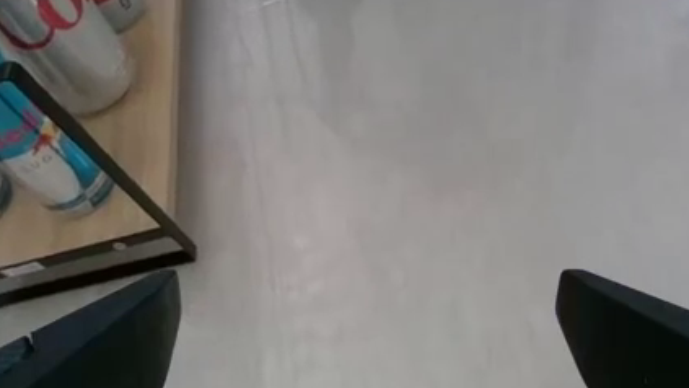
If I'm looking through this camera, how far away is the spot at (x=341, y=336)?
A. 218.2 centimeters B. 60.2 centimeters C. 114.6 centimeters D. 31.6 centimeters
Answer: D
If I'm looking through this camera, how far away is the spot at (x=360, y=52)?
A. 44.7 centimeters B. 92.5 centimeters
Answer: A
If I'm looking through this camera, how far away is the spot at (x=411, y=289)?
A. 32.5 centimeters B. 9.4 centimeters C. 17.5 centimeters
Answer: A
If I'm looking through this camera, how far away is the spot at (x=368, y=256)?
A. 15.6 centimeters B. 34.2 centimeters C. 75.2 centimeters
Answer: B
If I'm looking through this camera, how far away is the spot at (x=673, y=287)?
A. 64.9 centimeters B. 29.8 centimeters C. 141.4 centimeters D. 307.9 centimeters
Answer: B
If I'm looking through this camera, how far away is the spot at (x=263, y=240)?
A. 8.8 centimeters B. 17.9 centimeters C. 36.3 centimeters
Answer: C
